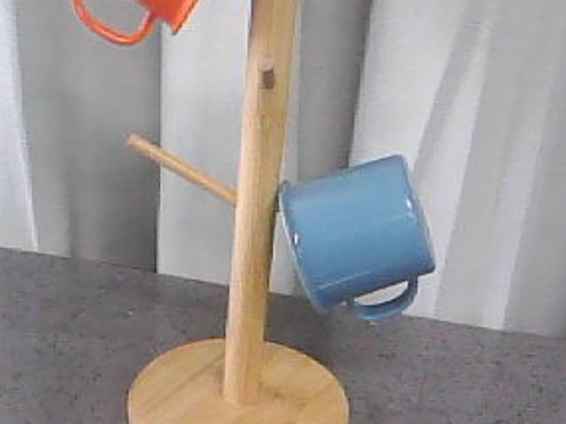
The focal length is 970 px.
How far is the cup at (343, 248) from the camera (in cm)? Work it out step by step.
Real span: about 6.9 cm
Endpoints: (295, 262), (427, 226)
Span in pixels = sqrt((427 - 295)^2 + (262 - 226)^2) = 137 px
Distance = focal length * real span / span in pixels = 970 * 6.9 / 137 = 48.9 cm
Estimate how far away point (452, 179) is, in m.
0.643
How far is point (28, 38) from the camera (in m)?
0.633
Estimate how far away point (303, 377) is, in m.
0.609
